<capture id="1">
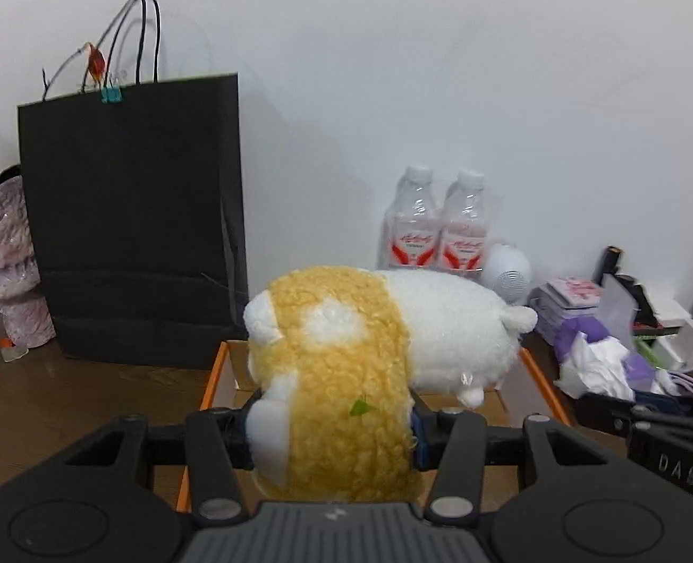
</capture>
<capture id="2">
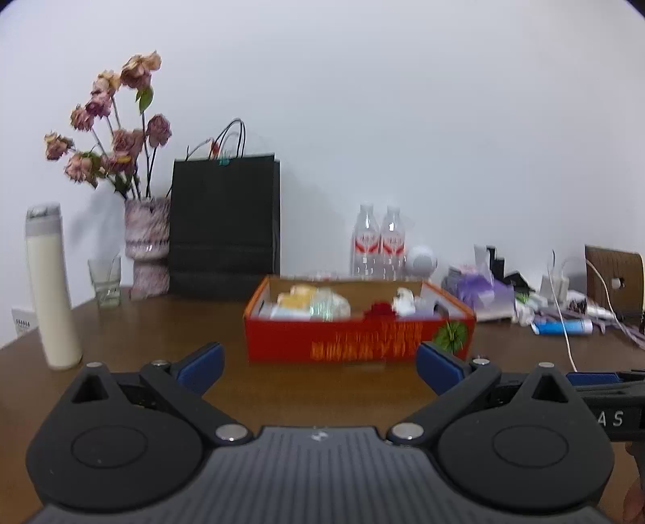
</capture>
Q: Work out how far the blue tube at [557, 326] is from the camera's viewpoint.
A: The blue tube at [557, 326] sits about 47.8 cm away.
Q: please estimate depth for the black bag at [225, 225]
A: That's 63.5 cm.
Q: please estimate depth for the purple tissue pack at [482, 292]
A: Maybe 55.3 cm.
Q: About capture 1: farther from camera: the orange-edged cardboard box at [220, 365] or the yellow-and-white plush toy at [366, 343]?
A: The orange-edged cardboard box, it's more distant.
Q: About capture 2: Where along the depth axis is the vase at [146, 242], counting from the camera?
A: Estimated at 62.9 cm.
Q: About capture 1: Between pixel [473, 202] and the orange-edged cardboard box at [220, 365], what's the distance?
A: Roughly 34.8 cm in a straight line.
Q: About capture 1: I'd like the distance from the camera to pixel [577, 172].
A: Close to 49.7 cm.
